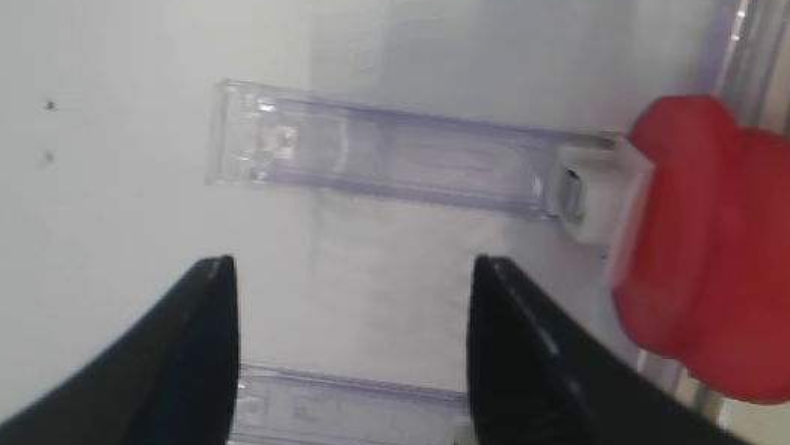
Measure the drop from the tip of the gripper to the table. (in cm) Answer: 15.5
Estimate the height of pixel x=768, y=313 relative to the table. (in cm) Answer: 9.2
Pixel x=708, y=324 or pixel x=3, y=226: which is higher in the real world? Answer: pixel x=708, y=324
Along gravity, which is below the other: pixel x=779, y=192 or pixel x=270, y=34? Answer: pixel x=270, y=34
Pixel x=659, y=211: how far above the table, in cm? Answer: 5.7
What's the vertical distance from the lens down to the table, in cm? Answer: 26.5
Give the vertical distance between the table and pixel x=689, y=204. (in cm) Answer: 6.9
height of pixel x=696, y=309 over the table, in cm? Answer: 8.2
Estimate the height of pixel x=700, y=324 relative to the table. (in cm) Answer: 8.2
